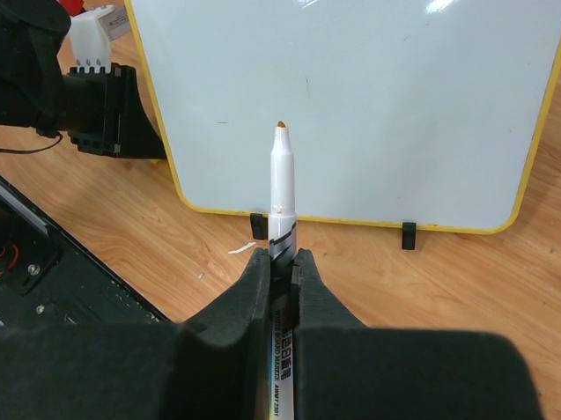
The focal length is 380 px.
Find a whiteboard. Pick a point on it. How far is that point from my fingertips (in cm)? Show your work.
Where the fingertips would meet: pixel (286, 258), depth: about 14.9 cm
Whiteboard: pixel (405, 84), depth: about 30.5 cm
Ahead = object depth - fingertip depth = 30.5 - 14.9 = 15.6 cm
Right of the fingertips: about 9.0 cm
Down from the fingertips: about -12.1 cm
Distance = sqrt(ahead^2 + right^2 + down^2) = sqrt(15.6^2 + 9.0^2 + (-12.1)^2) = 21.7 cm
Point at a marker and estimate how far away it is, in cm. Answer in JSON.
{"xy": [283, 248], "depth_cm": 12.8}
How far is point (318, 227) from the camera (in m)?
0.425
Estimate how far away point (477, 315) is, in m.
0.364
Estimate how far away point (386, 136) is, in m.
0.333
